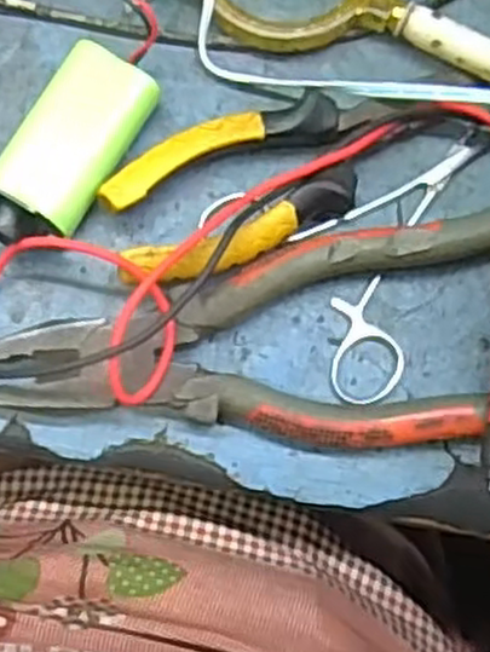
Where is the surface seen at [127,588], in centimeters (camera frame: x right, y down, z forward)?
(-4.0, 9.0, 30.9)

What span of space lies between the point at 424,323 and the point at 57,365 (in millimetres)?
133

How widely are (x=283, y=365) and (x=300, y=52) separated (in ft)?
0.40

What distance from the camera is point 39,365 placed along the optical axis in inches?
12.35

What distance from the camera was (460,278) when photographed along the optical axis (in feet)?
1.13

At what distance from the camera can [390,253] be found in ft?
1.07

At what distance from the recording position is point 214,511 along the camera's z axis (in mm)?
374

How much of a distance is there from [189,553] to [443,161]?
0.17 meters

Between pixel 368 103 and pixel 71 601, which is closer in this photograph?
pixel 71 601

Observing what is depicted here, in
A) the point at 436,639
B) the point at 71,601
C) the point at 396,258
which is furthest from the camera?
the point at 436,639

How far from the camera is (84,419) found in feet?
1.06

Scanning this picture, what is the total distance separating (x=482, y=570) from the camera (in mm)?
553

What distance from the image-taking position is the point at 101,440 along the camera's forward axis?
323 mm

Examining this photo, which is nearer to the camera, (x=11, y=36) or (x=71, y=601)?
(x=71, y=601)

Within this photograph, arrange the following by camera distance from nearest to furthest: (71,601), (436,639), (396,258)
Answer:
(71,601)
(396,258)
(436,639)

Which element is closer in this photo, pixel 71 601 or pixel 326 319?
pixel 71 601

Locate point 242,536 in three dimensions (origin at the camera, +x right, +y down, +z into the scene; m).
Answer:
(-0.001, 0.084, 0.364)

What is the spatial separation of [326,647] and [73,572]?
0.296 ft

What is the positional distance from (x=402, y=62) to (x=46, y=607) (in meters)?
0.24

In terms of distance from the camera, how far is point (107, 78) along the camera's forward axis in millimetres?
325

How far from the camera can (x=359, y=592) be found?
36.8 centimetres

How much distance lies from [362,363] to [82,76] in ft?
0.47

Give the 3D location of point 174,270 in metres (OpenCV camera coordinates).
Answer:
(-0.024, -0.019, 0.315)
